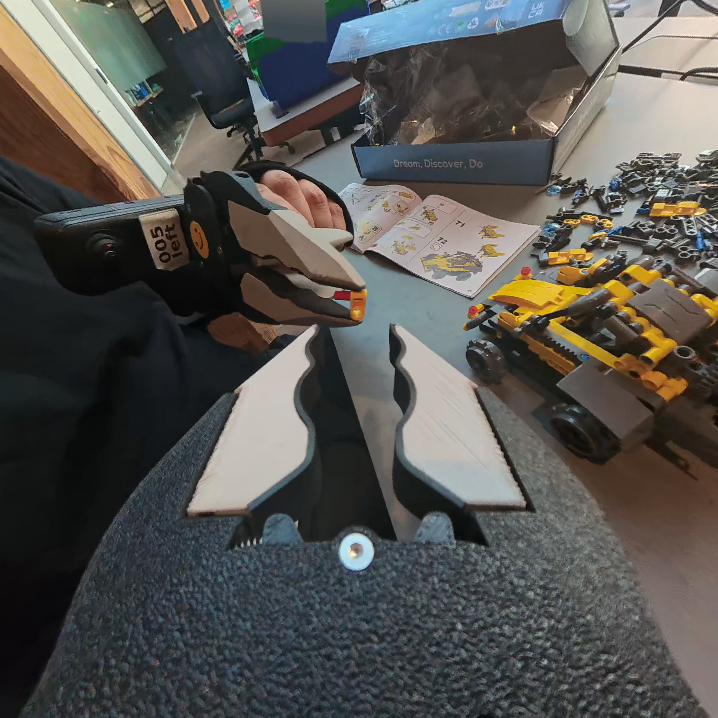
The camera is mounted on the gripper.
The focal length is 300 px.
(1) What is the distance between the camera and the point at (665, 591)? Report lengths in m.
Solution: 0.162m
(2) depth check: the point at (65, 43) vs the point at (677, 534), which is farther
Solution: the point at (65, 43)
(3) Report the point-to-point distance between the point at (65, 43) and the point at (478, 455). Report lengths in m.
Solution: 5.529m
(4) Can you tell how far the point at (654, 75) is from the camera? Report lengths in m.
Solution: 0.461m
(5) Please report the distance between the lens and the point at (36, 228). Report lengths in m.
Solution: 0.159m
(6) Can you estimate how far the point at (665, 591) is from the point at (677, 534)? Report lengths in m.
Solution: 0.032m
